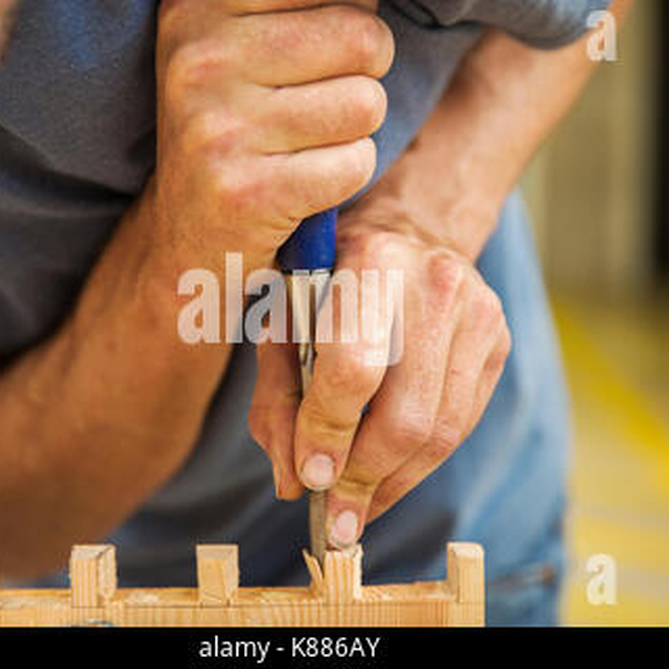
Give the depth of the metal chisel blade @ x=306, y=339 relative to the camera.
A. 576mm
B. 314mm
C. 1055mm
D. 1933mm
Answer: A. 576mm
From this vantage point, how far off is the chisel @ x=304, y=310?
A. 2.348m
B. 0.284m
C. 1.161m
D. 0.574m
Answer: D. 0.574m
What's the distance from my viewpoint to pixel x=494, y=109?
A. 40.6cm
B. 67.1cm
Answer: B. 67.1cm
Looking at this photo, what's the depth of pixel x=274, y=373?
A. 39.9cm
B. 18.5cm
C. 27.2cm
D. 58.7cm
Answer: D. 58.7cm
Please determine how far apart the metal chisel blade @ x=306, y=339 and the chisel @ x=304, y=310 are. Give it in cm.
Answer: 1.0cm.
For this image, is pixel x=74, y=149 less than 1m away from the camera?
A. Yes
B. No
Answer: A. Yes
